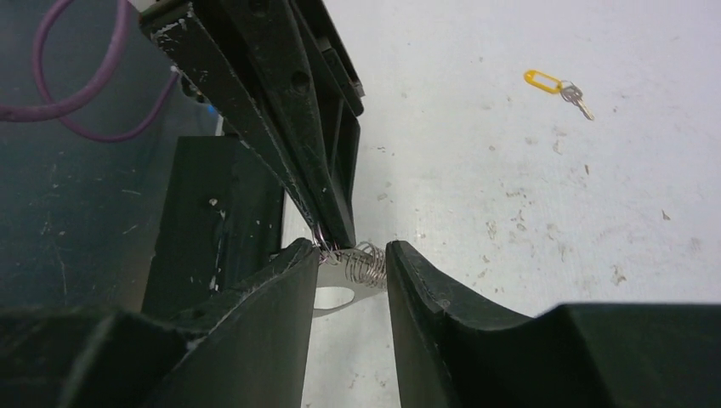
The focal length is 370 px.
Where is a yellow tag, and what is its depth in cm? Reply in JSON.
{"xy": [536, 78], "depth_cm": 47.3}
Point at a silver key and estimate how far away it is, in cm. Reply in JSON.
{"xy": [571, 93], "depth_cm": 46.3}
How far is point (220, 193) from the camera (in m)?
0.419
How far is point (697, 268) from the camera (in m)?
0.377
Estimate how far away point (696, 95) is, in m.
0.458
